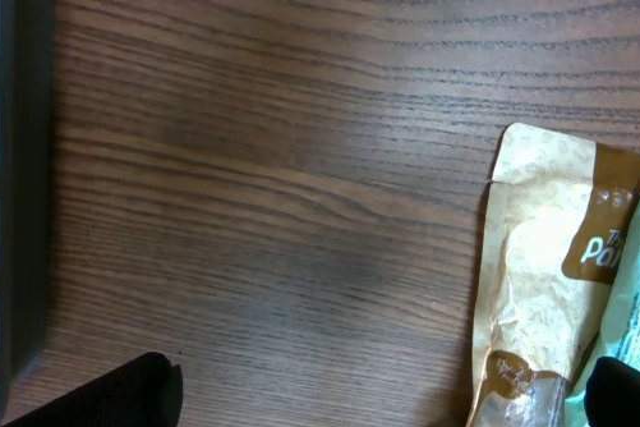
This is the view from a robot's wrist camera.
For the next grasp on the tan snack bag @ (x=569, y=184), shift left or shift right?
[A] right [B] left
A
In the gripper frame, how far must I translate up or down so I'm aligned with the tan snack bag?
up by 9 millimeters
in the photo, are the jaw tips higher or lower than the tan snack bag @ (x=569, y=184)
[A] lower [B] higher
A
